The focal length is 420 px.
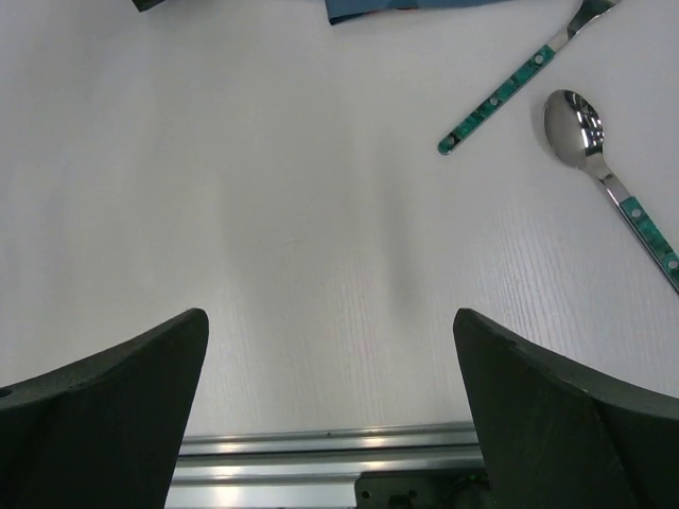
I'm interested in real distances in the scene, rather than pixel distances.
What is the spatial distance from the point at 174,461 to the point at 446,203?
11.30 inches

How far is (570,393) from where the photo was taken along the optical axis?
0.254 feet

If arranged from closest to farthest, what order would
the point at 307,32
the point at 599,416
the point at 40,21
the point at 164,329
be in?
the point at 599,416 < the point at 164,329 < the point at 307,32 < the point at 40,21

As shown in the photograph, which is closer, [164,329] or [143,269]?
[164,329]

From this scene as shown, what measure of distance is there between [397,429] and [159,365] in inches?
11.49

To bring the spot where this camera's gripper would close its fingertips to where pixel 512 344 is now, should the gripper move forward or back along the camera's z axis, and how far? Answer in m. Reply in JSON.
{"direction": "back", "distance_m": 0.042}

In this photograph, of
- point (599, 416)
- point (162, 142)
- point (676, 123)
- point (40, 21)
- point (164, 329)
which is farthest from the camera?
point (40, 21)

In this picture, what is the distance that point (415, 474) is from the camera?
34.9 centimetres

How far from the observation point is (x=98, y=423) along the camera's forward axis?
0.265 feet

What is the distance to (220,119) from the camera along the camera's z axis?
0.393m

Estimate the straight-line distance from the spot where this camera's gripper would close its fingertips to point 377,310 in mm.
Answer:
215

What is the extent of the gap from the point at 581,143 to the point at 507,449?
0.283m

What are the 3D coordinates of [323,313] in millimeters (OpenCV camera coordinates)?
(-14, 49, 370)

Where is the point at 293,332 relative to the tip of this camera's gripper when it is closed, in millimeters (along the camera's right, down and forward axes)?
(-38, 47, 227)

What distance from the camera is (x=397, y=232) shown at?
356mm

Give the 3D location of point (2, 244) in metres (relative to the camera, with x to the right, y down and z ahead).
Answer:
(-0.369, -0.015, 0.450)

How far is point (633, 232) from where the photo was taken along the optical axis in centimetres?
31.8

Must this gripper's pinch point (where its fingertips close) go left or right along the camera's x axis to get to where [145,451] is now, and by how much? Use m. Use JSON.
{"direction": "left", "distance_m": 0.044}

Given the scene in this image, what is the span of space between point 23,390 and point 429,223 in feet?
1.020

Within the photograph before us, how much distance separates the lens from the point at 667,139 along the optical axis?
313 millimetres

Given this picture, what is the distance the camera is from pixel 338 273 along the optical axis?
0.367 meters

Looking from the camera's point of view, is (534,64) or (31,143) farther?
(31,143)

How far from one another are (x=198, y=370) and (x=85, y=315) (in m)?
0.353

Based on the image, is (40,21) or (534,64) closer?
(534,64)

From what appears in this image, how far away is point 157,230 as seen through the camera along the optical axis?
1.323 ft

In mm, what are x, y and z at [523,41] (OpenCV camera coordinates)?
(151, -177, 337)

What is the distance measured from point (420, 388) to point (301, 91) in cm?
28.2
